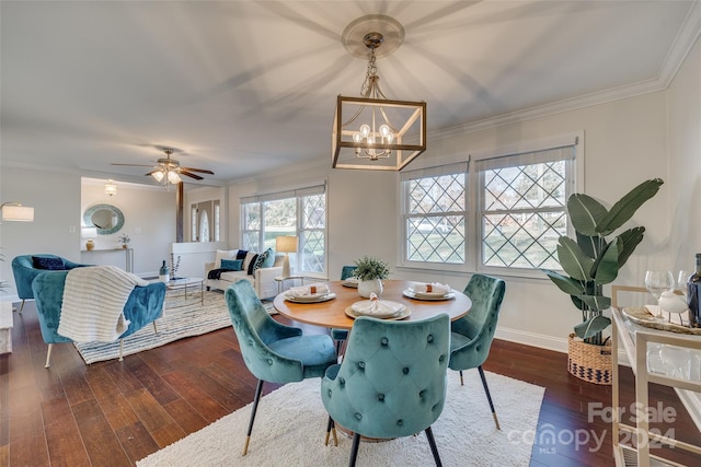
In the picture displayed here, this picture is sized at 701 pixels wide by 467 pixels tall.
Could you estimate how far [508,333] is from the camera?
3.13 metres

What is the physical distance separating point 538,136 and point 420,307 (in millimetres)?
2398

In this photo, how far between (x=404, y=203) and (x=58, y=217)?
6053mm

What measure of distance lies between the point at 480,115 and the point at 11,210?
19.7 feet

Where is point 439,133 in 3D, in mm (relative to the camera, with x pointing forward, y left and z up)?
(3553, -1072, 1197)

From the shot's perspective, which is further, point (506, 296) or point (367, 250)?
point (367, 250)

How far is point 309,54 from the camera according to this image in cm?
204

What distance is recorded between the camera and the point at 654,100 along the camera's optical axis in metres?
2.42

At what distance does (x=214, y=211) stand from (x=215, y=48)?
21.4 feet

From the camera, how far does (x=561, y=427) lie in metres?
1.79

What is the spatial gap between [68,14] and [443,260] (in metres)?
3.67

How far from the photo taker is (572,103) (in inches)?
108

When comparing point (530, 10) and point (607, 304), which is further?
point (607, 304)

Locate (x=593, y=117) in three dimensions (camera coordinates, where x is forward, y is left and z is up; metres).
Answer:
(2.68, -2.20, 1.05)

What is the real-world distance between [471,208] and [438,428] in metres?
2.28

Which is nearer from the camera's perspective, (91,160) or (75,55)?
(75,55)

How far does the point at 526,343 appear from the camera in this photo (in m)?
3.01

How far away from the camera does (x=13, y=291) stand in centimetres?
483

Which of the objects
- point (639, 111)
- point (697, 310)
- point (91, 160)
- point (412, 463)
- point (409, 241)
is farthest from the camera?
point (91, 160)

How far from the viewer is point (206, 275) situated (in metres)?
5.60

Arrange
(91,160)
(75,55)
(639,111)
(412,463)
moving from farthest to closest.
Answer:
1. (91,160)
2. (639,111)
3. (75,55)
4. (412,463)

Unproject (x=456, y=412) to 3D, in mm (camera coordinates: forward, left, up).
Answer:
(1933, -690, -1173)

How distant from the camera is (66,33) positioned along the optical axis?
1820mm
